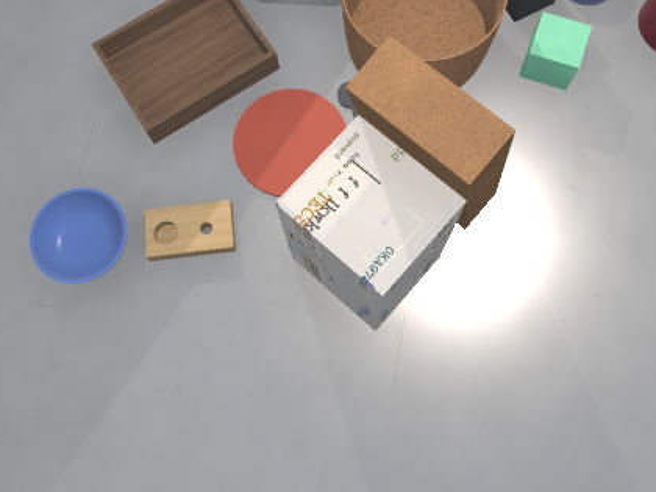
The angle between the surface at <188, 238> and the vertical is 90°.
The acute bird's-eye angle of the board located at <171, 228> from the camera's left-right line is 6°.
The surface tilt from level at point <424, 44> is 0°.
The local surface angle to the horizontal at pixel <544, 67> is 90°.
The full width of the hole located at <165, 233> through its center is 21 mm.
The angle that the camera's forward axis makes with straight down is 14°.
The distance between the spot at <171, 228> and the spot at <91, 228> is 69 mm.
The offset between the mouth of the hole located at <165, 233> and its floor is 10 mm.
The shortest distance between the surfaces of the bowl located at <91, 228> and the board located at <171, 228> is 15 mm.
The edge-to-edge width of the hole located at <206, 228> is 10 mm.
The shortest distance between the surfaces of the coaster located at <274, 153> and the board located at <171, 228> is 24 mm.
